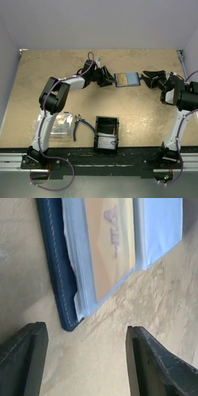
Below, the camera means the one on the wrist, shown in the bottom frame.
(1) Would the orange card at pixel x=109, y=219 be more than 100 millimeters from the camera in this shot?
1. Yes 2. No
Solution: 1
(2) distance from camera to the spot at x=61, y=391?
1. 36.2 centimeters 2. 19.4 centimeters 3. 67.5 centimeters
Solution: 2
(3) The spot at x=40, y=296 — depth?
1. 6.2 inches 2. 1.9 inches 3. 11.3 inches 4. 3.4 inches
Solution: 1
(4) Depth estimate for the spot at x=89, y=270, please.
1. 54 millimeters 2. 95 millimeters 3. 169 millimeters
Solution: 3
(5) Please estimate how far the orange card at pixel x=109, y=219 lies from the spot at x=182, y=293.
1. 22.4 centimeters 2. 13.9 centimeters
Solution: 1
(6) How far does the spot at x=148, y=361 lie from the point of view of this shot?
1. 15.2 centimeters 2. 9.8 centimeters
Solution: 2
